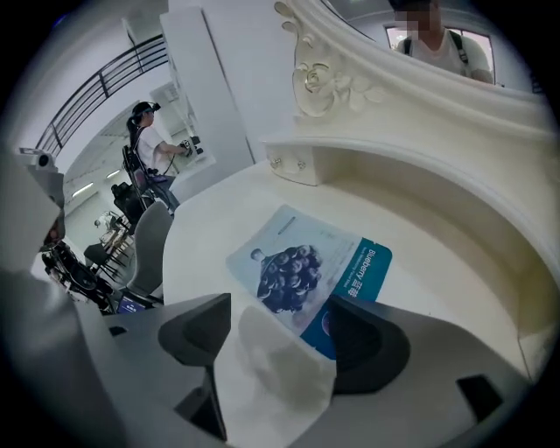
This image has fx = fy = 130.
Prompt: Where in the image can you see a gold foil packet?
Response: No gold foil packet visible

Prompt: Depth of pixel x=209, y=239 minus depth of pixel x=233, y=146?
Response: -57.1 cm

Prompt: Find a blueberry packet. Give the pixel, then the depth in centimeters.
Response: x=305, y=262, 13.0 cm

